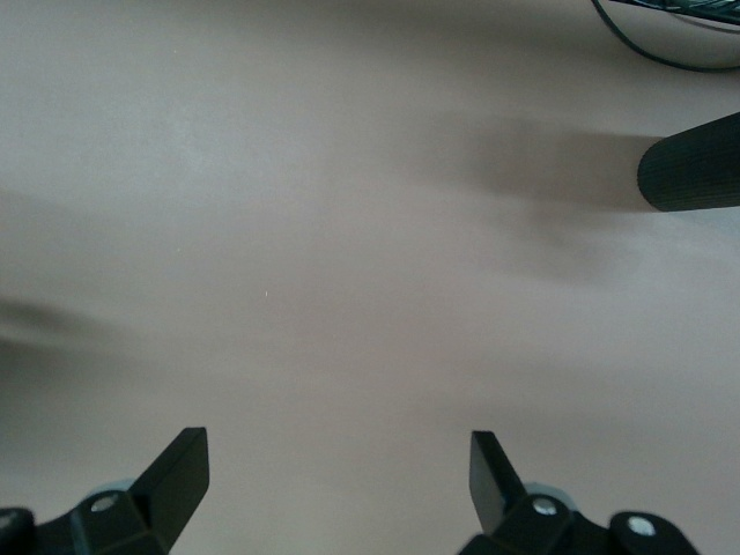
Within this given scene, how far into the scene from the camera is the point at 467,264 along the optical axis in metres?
0.59

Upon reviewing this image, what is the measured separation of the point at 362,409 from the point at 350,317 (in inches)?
5.09

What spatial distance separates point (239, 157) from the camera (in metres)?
0.58

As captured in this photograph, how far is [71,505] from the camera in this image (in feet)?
2.08

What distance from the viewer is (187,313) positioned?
604 mm

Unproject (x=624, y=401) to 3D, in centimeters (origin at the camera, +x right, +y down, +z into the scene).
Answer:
(34.3, 16.7, 60.5)

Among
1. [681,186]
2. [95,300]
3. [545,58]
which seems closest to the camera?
[681,186]

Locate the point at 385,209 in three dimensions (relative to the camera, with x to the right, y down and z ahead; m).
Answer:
(0.016, -0.091, 0.586)

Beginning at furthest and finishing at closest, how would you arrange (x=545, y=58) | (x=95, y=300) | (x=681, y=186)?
(x=95, y=300)
(x=545, y=58)
(x=681, y=186)

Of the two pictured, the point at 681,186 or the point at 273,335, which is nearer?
the point at 681,186

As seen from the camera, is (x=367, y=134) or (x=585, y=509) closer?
(x=367, y=134)

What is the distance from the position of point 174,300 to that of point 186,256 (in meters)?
0.06

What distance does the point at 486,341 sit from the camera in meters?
0.60

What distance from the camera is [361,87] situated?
571 millimetres

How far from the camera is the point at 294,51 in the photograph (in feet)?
1.86

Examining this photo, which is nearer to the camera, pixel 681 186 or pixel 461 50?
pixel 681 186

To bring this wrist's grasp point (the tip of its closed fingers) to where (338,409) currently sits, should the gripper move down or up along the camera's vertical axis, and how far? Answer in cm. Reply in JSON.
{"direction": "down", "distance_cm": 11.9}

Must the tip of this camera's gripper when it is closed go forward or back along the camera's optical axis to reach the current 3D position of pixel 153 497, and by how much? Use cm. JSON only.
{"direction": "back", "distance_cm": 5.1}

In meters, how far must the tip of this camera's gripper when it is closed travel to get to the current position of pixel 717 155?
0.45

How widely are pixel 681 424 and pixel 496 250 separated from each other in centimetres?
35.3

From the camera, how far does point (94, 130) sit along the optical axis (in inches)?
22.92

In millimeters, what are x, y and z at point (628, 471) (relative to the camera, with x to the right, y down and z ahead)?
(354, 266, 614)

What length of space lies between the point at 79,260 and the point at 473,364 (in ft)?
1.81

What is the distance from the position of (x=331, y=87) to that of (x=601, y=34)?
34.9 centimetres

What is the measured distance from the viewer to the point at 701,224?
581mm

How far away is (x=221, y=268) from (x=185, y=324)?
0.301 ft

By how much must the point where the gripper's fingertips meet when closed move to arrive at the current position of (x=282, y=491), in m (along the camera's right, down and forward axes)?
(-0.116, 0.240, 0.462)
